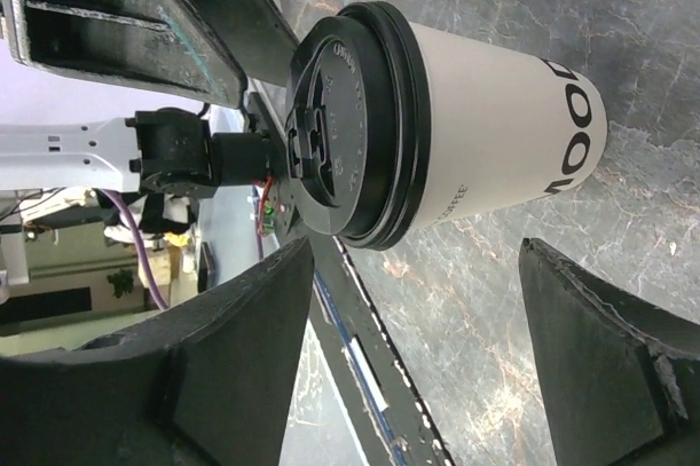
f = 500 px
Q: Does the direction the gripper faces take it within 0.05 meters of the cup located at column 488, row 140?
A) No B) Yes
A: B
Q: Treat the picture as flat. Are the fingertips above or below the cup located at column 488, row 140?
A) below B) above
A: A
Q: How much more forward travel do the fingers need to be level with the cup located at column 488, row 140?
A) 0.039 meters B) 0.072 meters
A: A
